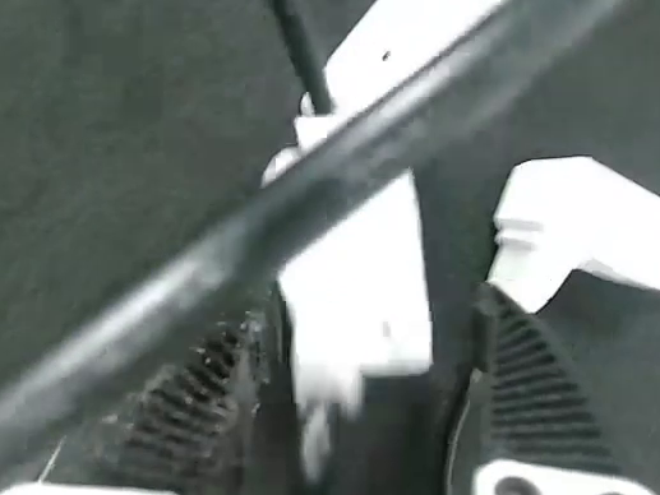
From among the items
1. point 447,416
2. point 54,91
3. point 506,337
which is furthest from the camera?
point 447,416

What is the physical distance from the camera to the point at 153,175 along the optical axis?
139mm

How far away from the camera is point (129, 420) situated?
0.090m

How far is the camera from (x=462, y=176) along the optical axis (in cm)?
16.5

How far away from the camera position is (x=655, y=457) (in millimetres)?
185

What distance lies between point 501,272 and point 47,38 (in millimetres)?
128

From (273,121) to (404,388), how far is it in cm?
7.9

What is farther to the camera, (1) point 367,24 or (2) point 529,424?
(1) point 367,24

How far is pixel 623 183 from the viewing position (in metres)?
0.150

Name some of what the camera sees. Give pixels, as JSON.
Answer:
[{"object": "dark cable", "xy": [322, 176]}]

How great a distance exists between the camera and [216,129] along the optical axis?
0.471 ft

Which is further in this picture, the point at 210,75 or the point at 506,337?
the point at 210,75

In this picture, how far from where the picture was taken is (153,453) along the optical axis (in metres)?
0.086

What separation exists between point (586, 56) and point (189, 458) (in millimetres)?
163

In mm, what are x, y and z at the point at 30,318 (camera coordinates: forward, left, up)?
(132, 67, -16)

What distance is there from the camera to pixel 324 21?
0.152 meters

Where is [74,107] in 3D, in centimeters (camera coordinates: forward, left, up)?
(13.4, 5.9, 3.2)

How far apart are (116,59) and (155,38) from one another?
0.034ft
